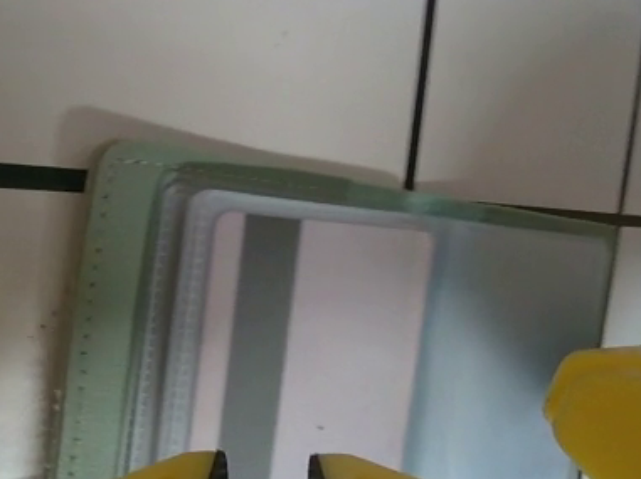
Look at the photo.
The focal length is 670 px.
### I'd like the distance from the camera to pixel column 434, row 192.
16.6 cm or so.

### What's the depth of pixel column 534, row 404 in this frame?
The camera is 19.0 cm from pixel column 534, row 404.

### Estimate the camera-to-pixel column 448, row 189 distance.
16.9 cm from the camera.

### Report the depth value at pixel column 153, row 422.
Estimated at 11.8 cm.

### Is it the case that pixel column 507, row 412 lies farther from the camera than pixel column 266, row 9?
yes

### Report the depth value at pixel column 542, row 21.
18.4 cm, roughly.

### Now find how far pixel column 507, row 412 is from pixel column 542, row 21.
About 10.5 cm.

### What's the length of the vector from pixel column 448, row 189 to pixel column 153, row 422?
It comes to 9.2 cm.

